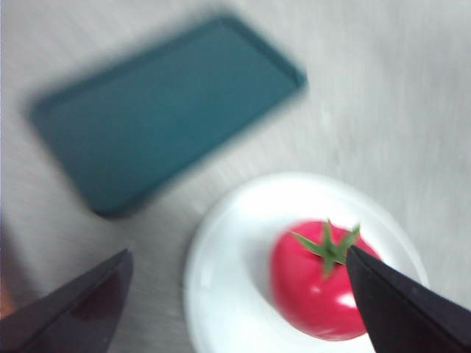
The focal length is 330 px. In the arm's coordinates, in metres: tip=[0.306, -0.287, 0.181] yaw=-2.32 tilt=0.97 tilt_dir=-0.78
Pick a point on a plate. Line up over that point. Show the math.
Plate: pixel (232, 316)
Spot straight below the gripper: (236, 335)
Error right in the image: about -0.003 m
Error up in the image: about 0.012 m
Image right, in the arm's axes = (cos(yaw), sin(yaw)) = (cos(-2.32), sin(-2.32)) = (-0.681, -0.732)
Image up, in the arm's axes = (-sin(yaw), cos(yaw)) = (0.732, -0.681)
Move = error right * image right + error up * image up = -0.003 * (-0.681, -0.732) + 0.012 * (0.732, -0.681) = (0.011, -0.006) m
New position = tip + move = (0.306, -0.287) + (0.011, -0.006) = (0.317, -0.293) m
Length of the move = sqrt(0.011^2 + (-0.006)^2) = 0.013 m
Lined up to begin with (within 0.02 m)? 0.013 < 0.02, so yes
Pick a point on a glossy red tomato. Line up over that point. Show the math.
Glossy red tomato: pixel (314, 299)
Spot straight below the gripper: (236, 335)
Error right in the image: about 0.048 m
Error up in the image: about 0.010 m
Image right, in the arm's axes = (cos(yaw), sin(yaw)) = (cos(-2.32), sin(-2.32)) = (-0.681, -0.732)
Image up, in the arm's axes = (-sin(yaw), cos(yaw)) = (0.732, -0.681)
Move = error right * image right + error up * image up = 0.048 * (-0.681, -0.732) + 0.010 * (0.732, -0.681) = (-0.025, -0.042) m
New position = tip + move = (0.306, -0.287) + (-0.025, -0.042) = (0.281, -0.329) m
Length of the move = sqrt((-0.025)^2 + (-0.042)^2) = 0.049 m
Lined up to begin with (within 0.02 m)? 0.049 >= 0.02, so no
